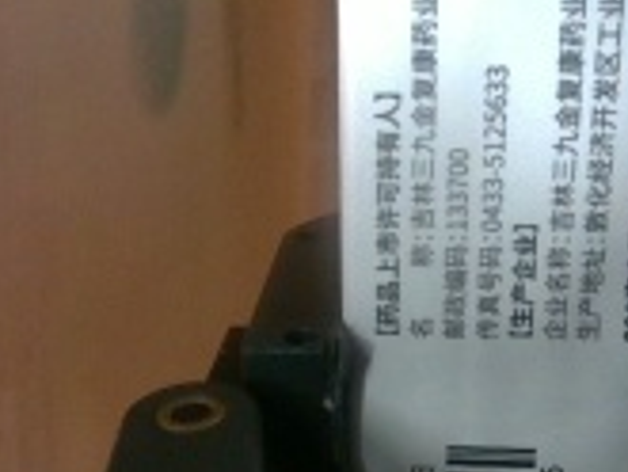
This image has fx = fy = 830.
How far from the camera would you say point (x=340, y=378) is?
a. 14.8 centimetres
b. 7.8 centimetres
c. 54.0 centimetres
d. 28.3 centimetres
b
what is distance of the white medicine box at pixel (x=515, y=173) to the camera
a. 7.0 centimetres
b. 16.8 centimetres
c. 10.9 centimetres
a
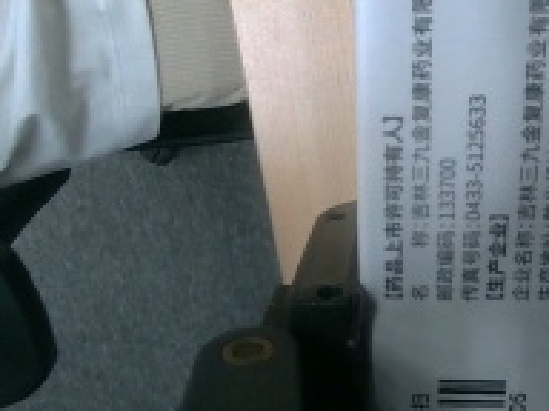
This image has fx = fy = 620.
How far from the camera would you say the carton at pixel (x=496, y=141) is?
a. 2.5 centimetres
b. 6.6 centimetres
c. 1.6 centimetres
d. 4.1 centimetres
b
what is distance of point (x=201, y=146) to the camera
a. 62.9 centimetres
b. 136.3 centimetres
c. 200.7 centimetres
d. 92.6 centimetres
d
